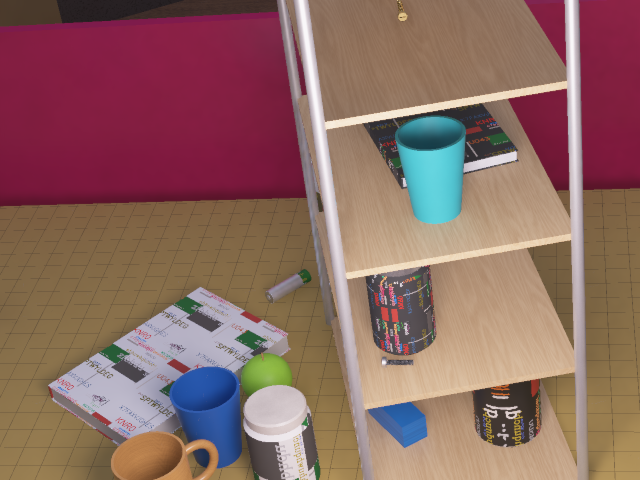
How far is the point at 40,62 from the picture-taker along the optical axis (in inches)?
80.12

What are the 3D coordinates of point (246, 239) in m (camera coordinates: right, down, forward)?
(-0.103, -0.001, 1.928)

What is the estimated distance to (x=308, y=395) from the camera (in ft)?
5.351

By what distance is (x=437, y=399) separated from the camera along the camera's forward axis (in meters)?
1.586

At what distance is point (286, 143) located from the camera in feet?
6.739

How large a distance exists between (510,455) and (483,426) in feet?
0.139

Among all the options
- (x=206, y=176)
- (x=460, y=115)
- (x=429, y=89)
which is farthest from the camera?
(x=206, y=176)

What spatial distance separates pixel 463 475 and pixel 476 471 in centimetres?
1.5

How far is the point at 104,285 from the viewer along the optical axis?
6.156 feet

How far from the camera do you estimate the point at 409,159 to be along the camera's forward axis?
1.273 metres

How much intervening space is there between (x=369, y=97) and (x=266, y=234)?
74.8 centimetres

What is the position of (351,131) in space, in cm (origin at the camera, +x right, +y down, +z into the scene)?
(3.4, -11.7, 148.1)

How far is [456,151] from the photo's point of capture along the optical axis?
1.268 meters

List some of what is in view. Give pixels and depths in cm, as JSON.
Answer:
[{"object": "mug", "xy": [160, 458], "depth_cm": 150.1}, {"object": "book", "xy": [156, 359], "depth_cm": 168.5}]

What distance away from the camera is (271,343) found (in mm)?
1684

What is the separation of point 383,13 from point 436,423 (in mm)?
482

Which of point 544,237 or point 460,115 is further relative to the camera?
point 460,115

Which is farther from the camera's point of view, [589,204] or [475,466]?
[589,204]
